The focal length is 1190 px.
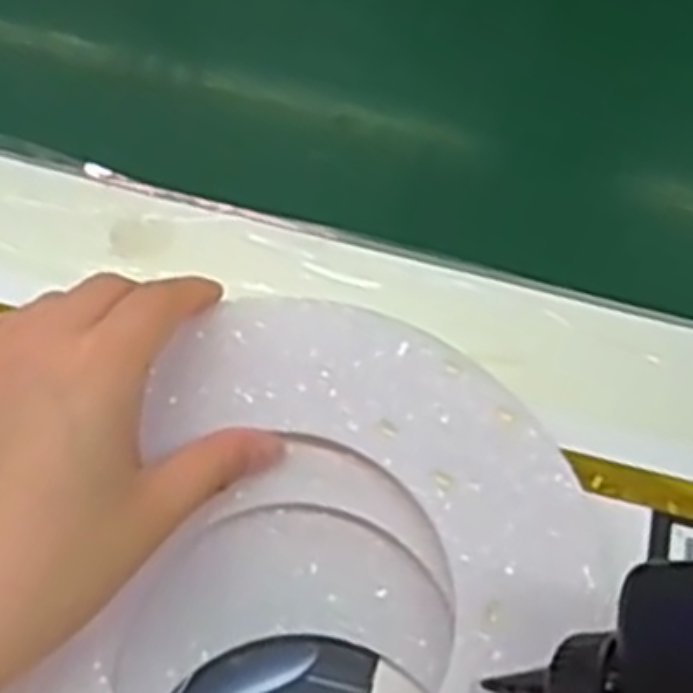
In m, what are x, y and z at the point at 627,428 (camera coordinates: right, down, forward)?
(0.096, 0.027, 0.422)

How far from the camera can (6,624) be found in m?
0.306

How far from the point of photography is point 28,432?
12.31 inches

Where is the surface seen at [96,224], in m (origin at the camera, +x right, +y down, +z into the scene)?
(-0.094, -0.046, 0.445)

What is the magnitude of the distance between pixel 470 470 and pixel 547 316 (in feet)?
0.270

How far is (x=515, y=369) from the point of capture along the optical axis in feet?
1.401

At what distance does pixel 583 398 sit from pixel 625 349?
2.8cm

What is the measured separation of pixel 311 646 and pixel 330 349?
91mm

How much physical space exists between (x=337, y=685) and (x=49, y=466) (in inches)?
4.85

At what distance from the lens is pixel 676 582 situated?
0.290 m

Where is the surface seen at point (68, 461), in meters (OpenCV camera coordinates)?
(-0.072, 0.029, 0.314)

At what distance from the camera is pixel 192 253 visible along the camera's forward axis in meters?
0.447

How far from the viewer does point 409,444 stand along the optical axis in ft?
1.265

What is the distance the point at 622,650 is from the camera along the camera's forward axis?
29.6cm

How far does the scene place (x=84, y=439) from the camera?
0.318 m

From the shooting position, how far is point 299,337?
39.9 cm
